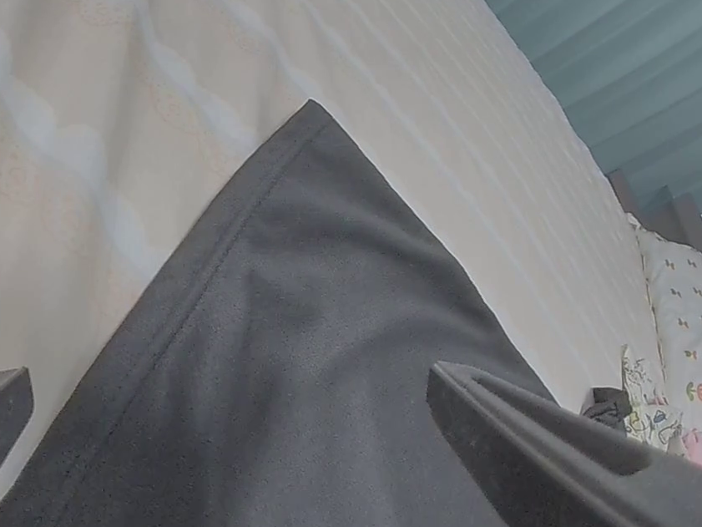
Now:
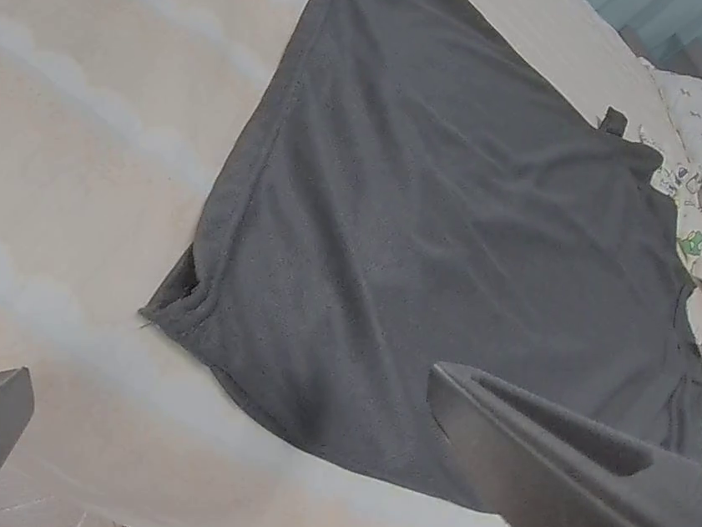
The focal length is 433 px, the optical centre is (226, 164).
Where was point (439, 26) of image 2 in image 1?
[390, 363]
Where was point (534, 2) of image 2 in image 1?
[541, 182]
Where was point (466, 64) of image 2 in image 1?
[413, 449]
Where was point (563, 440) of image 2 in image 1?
on the gripper
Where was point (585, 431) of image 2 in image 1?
on the gripper
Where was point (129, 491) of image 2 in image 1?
out of view
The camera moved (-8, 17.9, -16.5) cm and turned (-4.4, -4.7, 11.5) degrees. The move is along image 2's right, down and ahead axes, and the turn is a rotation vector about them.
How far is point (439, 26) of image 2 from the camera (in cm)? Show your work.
In image 1: (390, 363)
Lens distortion: too large to triangulate
Depth ≈ 34.5 cm
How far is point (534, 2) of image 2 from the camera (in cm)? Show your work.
In image 1: (541, 182)
Lens distortion: too large to triangulate
Depth ≈ 63.2 cm
